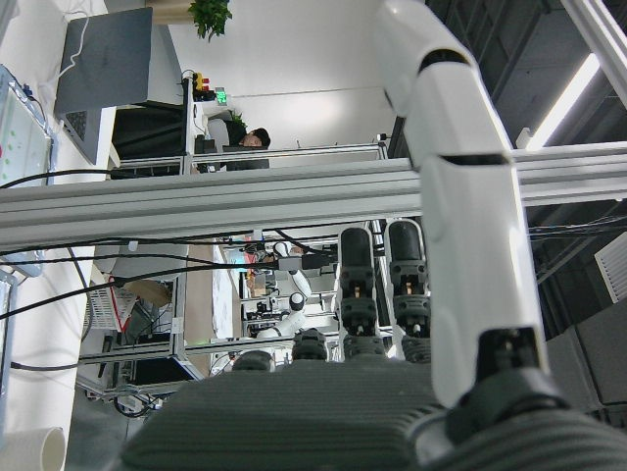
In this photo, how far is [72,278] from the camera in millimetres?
1098

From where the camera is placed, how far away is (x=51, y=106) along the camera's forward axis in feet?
3.470

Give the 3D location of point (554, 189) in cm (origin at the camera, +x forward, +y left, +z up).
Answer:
(49.5, -26.2, 5.3)

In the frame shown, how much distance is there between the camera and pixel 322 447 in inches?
3.43

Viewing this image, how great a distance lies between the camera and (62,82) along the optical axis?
3.584ft

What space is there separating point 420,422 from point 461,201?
0.045 meters

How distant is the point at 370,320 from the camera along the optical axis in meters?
0.213

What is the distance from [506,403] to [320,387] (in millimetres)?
45

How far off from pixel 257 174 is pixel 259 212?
0.046 meters

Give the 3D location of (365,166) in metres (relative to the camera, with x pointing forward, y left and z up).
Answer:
(0.499, -0.056, 0.079)

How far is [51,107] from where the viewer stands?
3.469 ft

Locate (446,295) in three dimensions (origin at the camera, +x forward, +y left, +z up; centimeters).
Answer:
(9.1, -2.6, -1.1)

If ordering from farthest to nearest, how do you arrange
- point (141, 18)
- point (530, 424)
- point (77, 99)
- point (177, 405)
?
point (141, 18), point (77, 99), point (177, 405), point (530, 424)

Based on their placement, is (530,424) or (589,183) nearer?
(530,424)

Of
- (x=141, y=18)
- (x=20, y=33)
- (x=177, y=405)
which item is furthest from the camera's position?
(x=141, y=18)

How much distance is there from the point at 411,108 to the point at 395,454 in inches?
2.93

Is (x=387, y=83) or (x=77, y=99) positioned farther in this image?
(x=77, y=99)

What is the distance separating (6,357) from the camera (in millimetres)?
770

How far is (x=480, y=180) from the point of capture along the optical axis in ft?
0.302

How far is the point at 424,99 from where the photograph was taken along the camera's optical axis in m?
0.103

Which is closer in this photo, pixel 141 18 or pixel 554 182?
pixel 554 182

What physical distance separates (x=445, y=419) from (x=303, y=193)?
0.399 metres
